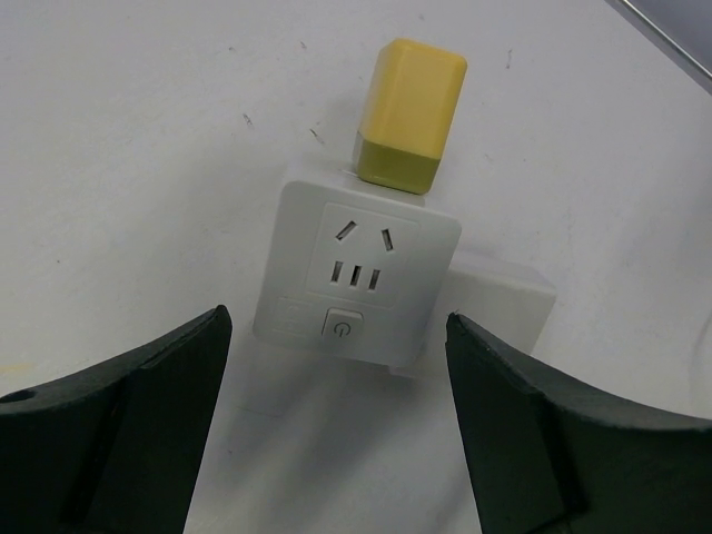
Along its longest axis, the yellow cube measures 4.4 cm.
The white adapter at (362, 253) appears at a camera distance of 13.4 cm.
Measured across, the yellow cube comes to 2.7 cm.
Measured point to point, the white adapter at (362, 253) and the yellow cube at (416, 82) are 5.4 cm apart.
